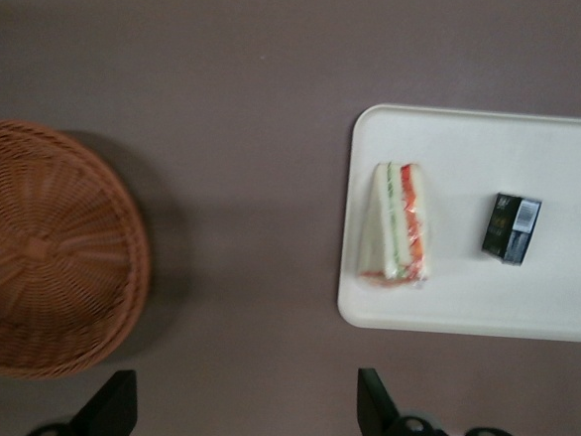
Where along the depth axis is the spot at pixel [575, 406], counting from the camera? 0.486 m
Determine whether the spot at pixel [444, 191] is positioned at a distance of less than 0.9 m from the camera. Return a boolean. true
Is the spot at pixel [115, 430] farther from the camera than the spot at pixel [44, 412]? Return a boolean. false
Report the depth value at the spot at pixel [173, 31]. 0.440 m
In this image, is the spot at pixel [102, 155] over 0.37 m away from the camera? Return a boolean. true
